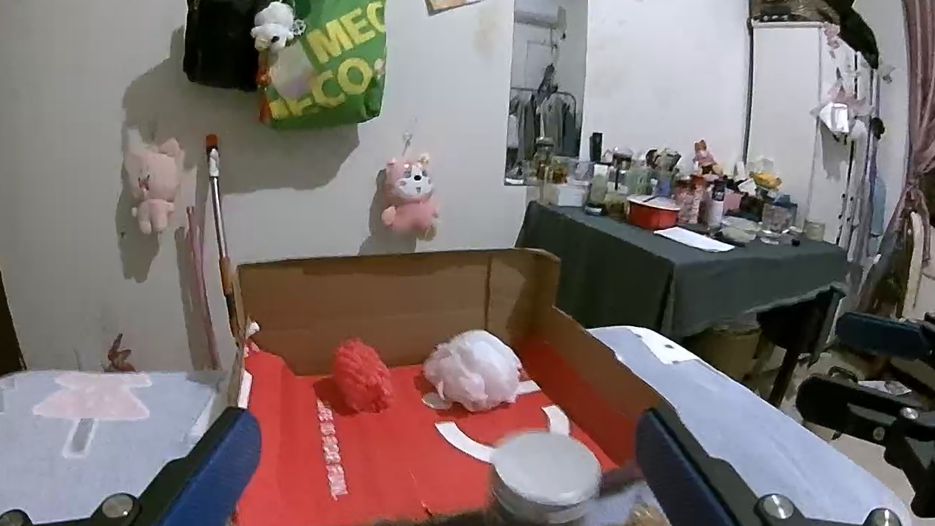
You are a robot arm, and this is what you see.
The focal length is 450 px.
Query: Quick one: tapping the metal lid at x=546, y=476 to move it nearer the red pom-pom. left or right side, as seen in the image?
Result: right
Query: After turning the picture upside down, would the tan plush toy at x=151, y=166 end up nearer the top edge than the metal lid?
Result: no
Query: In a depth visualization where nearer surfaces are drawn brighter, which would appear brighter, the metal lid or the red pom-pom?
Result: the metal lid
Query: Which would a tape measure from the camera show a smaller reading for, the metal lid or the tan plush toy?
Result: the metal lid
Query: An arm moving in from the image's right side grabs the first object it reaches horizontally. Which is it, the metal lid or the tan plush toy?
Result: the metal lid
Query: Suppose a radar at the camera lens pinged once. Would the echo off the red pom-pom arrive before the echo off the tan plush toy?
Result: yes
